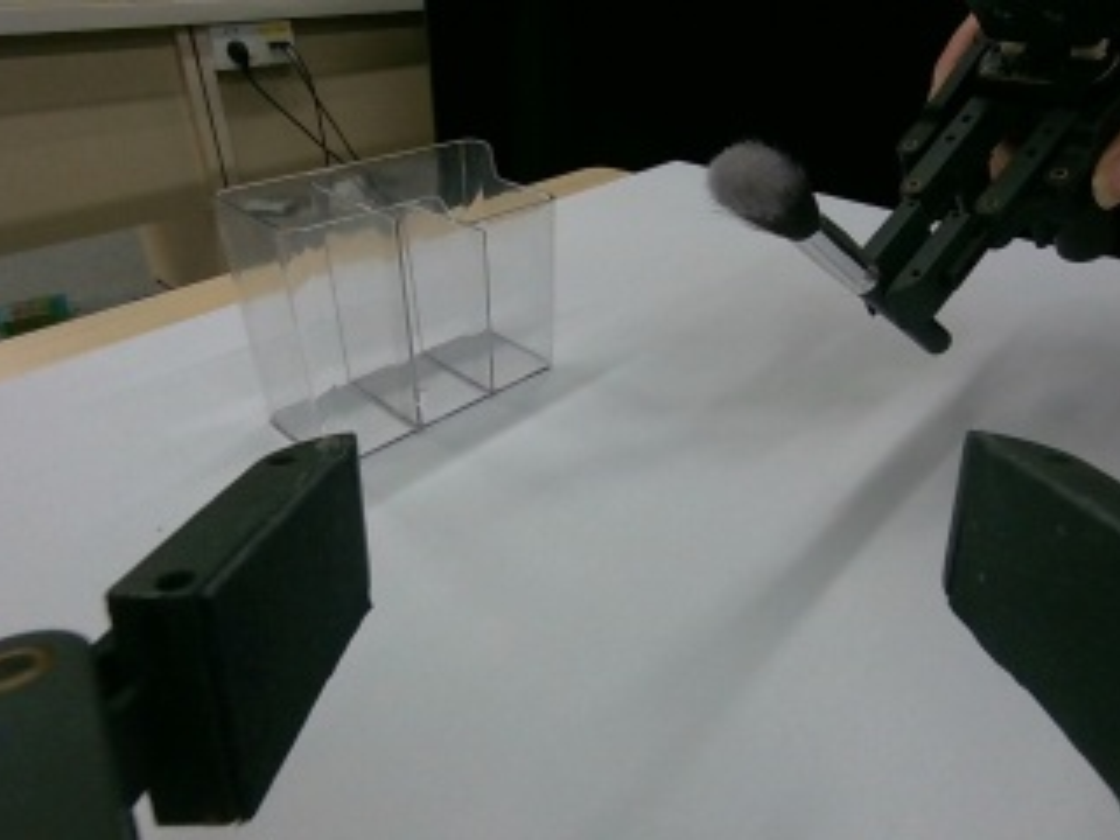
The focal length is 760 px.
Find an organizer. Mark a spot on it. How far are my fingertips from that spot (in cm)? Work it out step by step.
Where the fingertips would meet: pixel (663, 469), depth ≈ 11.4 cm
Organizer: pixel (390, 250), depth ≈ 28.2 cm
Ahead = object depth − fingertip depth = 28.2 − 11.4 = 16.8 cm
Right of the fingertips ≈ -8.7 cm
Down from the fingertips ≈ -7.0 cm
Total distance = √(ahead² + right² + down²) = √(16.8² + (-8.7)² + (-7.0)²) = 20.2 cm
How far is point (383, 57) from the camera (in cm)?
175.1
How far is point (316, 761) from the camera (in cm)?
20.6
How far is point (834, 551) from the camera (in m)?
0.28
